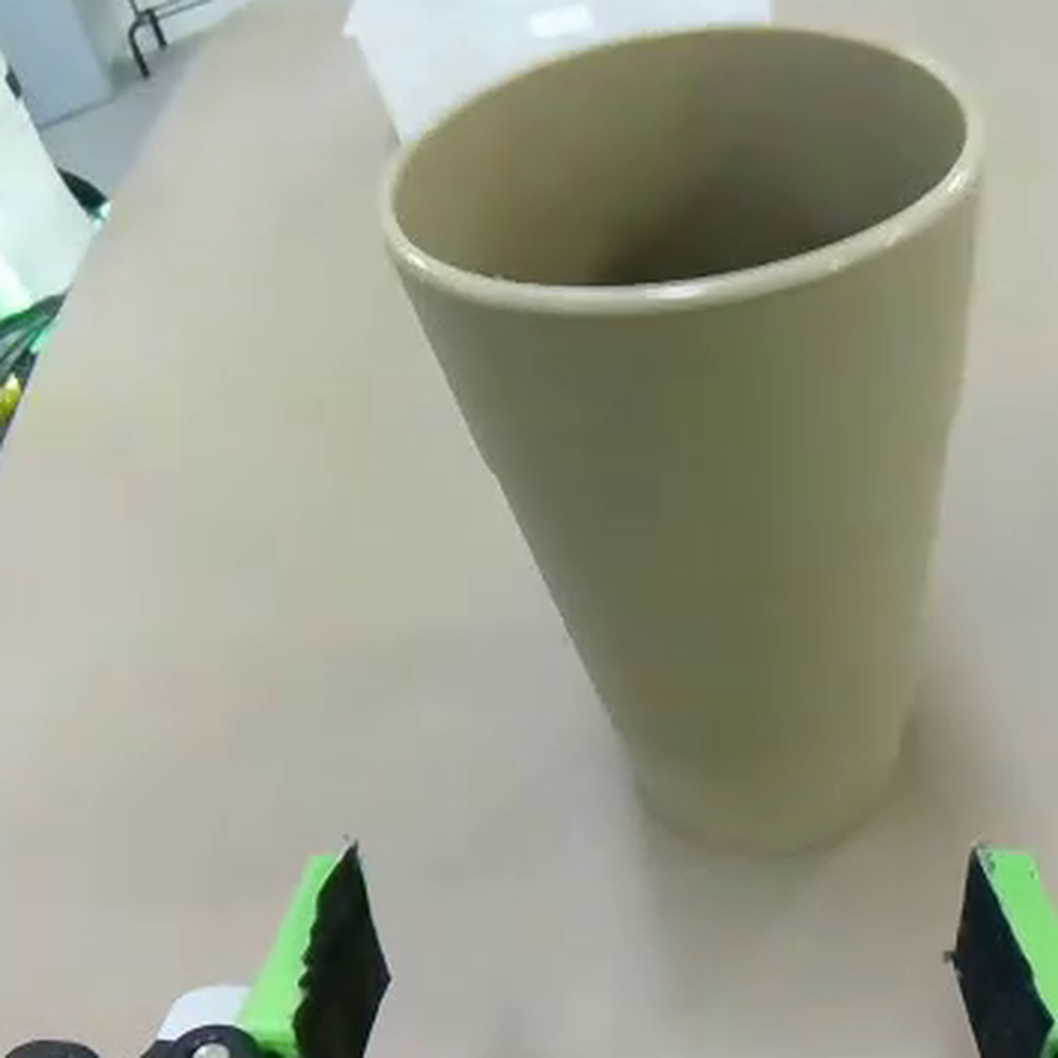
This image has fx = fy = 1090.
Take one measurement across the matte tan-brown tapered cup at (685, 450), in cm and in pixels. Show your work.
Physical size ≈ 7.2 cm
Endpoints: (519, 526), (965, 325)
Size in the image = √((965 − 519)² + (526 − 325)²) = 489 px
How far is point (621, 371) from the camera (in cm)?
12.5
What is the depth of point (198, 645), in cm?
30.8
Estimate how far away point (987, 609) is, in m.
0.272
